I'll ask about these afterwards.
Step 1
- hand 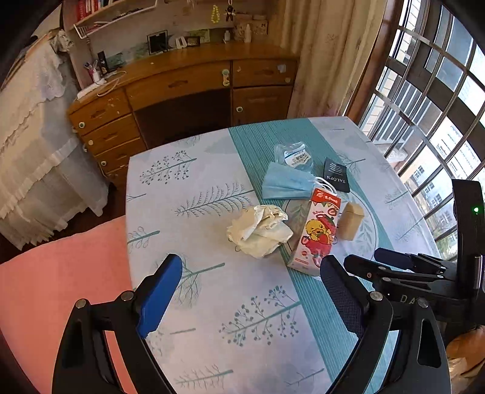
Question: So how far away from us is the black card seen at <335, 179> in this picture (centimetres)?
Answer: Close to 36.1 centimeters.

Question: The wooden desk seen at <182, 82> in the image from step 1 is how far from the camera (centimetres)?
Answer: Roughly 65.6 centimeters from the viewpoint.

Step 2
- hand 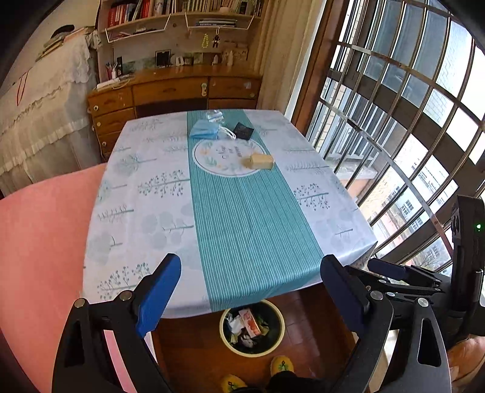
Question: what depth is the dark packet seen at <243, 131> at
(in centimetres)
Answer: About 57.0 centimeters.

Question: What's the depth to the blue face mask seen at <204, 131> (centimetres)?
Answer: 50.6 centimeters from the camera.

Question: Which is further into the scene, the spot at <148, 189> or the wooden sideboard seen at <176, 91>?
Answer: The wooden sideboard seen at <176, 91>, I'd say.

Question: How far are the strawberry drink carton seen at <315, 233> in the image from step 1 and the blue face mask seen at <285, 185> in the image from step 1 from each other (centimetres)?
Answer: That's roughly 10.1 centimeters.

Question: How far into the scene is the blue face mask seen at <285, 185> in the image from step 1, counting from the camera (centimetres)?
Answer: I'd estimate 31.9 centimeters.

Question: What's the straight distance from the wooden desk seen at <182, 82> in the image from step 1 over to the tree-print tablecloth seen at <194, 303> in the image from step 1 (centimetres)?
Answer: Looks like 84.8 centimeters.

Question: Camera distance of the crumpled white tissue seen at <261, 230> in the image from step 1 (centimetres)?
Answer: That's 26.6 centimeters.

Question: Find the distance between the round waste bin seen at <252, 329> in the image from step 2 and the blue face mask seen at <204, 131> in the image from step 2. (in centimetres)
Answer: Straight line: 78.1 centimeters.

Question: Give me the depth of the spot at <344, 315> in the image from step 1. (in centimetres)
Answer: About 7.2 centimeters.

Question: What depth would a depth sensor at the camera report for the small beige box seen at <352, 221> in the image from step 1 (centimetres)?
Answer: Around 27.3 centimeters.

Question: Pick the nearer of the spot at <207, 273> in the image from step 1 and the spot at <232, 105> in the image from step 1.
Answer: Should be the spot at <207, 273> in the image from step 1.

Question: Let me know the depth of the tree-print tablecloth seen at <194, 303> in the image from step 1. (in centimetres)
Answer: Roughly 24.6 centimeters.

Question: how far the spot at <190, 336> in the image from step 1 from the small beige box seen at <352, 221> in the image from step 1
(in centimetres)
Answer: Around 31.1 centimeters, point to point.

